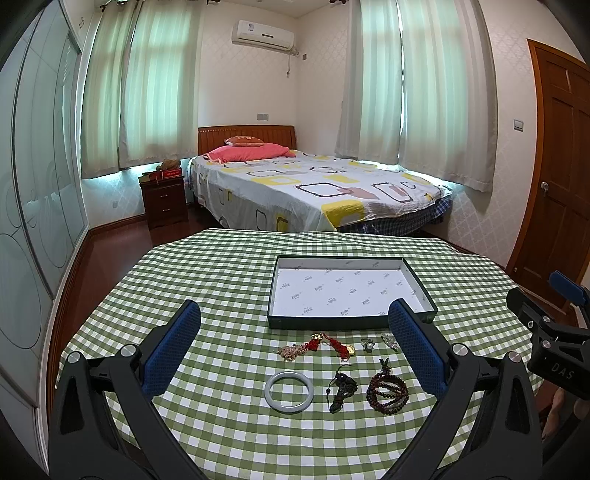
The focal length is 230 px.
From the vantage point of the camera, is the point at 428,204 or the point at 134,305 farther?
the point at 428,204

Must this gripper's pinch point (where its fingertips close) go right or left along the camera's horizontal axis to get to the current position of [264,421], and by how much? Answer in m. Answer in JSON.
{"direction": "left", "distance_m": 0.041}

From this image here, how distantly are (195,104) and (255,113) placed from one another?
33.56 inches

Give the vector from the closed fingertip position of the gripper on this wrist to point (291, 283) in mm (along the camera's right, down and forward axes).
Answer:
(-8, 67, 380)

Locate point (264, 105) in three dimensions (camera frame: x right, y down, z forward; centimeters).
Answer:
(-40.9, -175.5, 262.0)

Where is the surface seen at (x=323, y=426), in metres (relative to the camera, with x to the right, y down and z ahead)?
(0.037, 0.244, 0.220)

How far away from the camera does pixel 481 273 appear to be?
1.763 feet

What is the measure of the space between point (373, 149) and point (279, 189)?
1.455 meters

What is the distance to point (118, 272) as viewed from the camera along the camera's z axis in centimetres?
128.8

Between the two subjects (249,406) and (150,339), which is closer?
(150,339)

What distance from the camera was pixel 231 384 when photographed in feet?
0.904

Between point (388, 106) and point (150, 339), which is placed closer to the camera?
point (150, 339)

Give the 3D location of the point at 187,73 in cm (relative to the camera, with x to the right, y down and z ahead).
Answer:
(-115.2, -176.7, 175.2)

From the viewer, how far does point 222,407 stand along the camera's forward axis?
23.8 cm

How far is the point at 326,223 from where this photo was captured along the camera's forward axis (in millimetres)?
799

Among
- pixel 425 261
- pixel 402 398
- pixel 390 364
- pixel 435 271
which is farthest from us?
pixel 425 261

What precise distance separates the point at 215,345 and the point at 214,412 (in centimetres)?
12.7

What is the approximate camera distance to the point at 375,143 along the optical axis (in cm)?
195.5

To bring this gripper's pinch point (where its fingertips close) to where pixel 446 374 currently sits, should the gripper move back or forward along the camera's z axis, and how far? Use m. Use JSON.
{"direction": "back", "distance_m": 0.072}

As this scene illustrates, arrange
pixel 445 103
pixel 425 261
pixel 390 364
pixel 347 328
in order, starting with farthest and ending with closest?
pixel 445 103
pixel 425 261
pixel 347 328
pixel 390 364

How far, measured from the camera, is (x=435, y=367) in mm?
64

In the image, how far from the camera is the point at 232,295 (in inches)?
18.47

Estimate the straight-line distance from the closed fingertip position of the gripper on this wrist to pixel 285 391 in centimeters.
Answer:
23.3

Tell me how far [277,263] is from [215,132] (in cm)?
237.6

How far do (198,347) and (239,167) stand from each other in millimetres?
1603

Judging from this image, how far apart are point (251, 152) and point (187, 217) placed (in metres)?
0.942

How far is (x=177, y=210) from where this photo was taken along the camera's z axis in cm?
207.5
